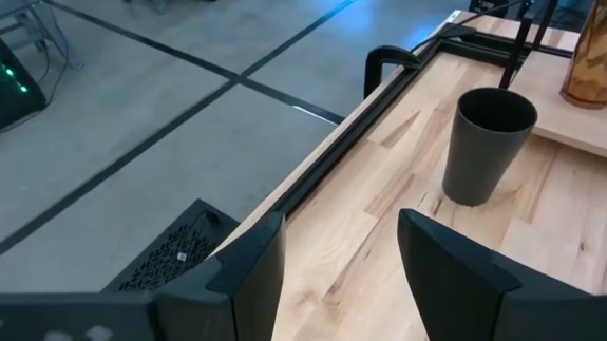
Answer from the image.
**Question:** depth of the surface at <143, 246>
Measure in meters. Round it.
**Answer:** About 1.45 meters

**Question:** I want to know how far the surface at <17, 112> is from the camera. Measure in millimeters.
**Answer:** About 2163 millimeters

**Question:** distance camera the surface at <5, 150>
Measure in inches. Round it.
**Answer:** About 78 inches

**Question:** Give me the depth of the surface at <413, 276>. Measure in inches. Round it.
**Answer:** About 4 inches

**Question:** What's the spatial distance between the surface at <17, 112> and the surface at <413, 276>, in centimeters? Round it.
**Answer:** About 280 centimeters

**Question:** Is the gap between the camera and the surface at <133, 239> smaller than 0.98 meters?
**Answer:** No

